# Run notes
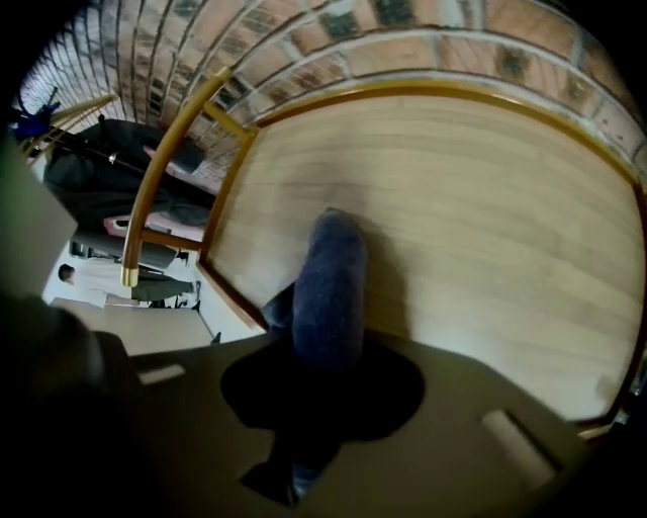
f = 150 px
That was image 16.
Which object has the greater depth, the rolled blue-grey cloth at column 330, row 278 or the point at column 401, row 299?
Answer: the point at column 401, row 299
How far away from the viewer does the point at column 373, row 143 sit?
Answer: 12.3 cm
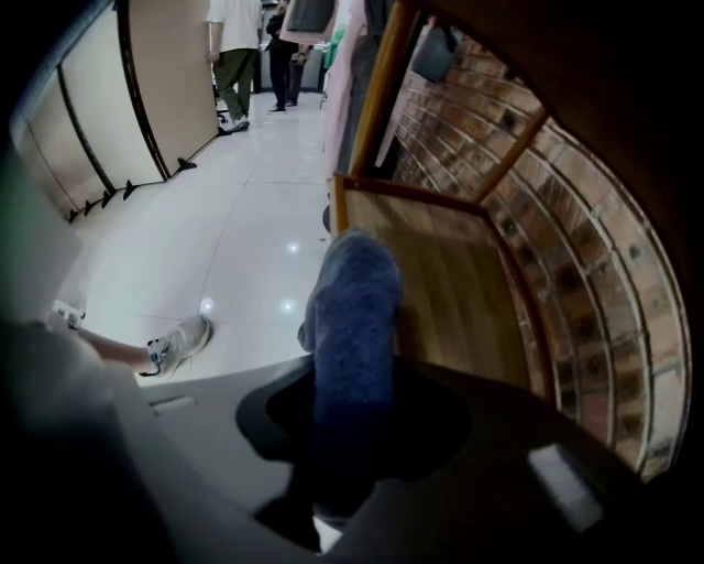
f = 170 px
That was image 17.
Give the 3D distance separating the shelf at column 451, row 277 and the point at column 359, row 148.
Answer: 18.2 cm
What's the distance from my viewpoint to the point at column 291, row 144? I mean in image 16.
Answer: 18.0 cm
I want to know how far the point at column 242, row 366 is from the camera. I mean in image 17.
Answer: 43.2 cm
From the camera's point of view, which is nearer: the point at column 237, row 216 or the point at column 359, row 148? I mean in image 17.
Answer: the point at column 359, row 148
